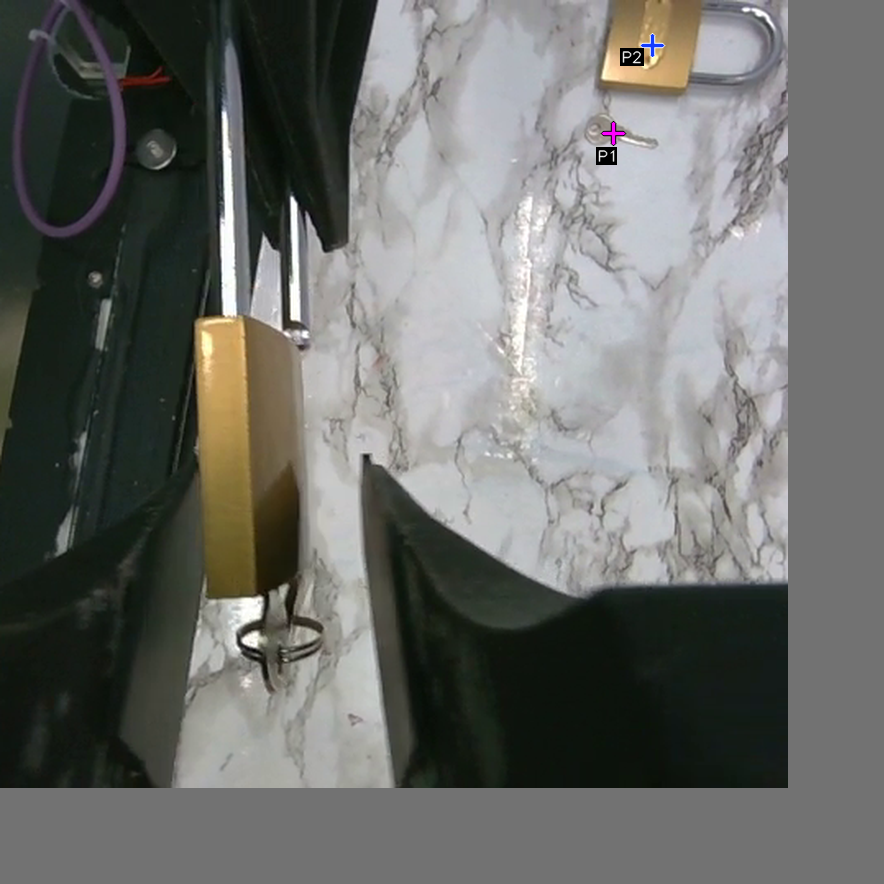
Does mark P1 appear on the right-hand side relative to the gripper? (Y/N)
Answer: Y
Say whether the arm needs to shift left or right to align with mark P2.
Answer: right
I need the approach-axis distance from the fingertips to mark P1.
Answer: 30.5 cm
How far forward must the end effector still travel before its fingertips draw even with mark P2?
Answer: 33.3 cm
